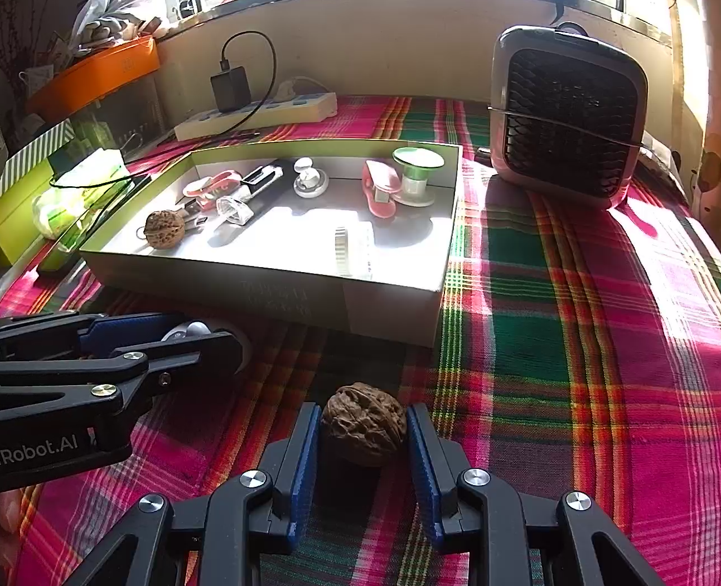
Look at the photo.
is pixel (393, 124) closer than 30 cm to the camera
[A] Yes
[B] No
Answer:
[B]
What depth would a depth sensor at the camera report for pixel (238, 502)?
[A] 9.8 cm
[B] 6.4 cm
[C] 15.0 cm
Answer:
[B]
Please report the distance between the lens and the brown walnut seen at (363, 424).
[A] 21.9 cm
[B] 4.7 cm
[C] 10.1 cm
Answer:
[C]
